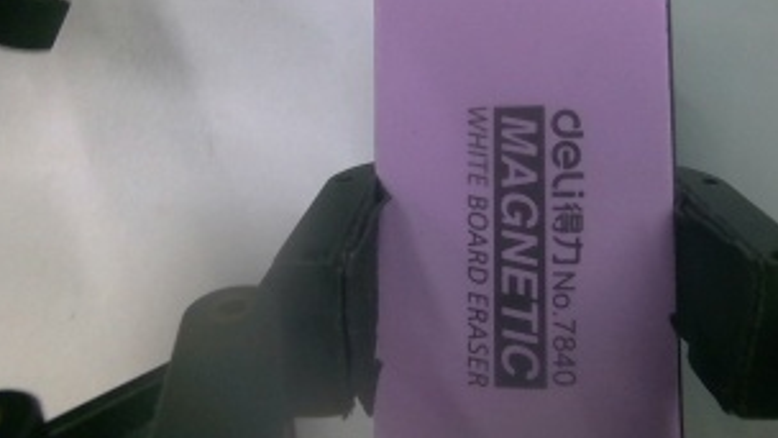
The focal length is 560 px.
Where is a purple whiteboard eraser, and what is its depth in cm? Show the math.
Location: (528, 344)
Edges: (392, 198), (671, 198)
Apparent span = 671 - 392 = 279 px
Physical span: about 4.1 cm
Depth = focal length * physical span / apparent span = 560 * 4.1 / 279 = 8.2 cm
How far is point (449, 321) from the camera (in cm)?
8.1
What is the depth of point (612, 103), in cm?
8.1
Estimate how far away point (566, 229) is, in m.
0.081
